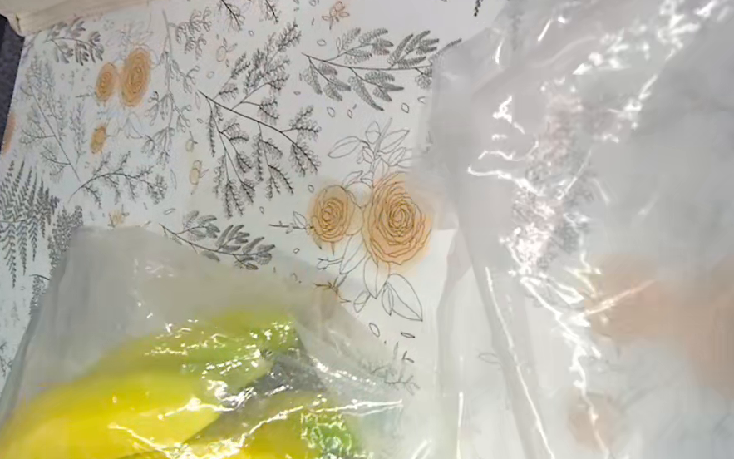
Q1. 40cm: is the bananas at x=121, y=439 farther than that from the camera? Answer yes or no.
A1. No.

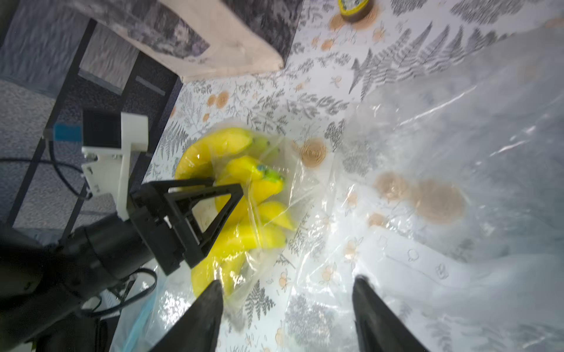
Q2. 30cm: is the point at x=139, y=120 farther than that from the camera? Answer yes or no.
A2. No.

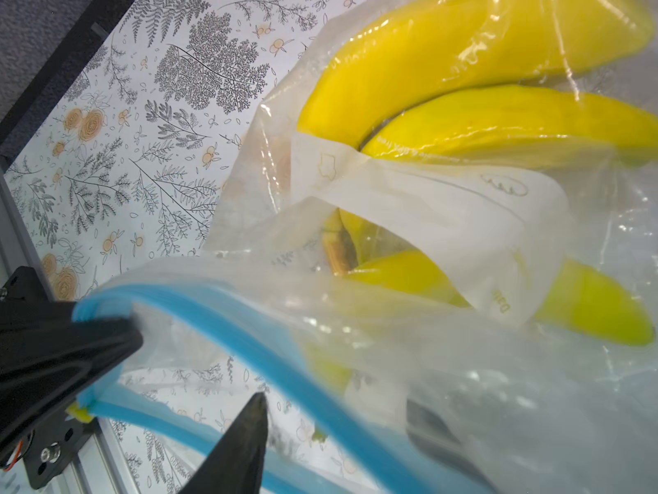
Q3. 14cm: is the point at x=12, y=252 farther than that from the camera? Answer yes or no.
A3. Yes.

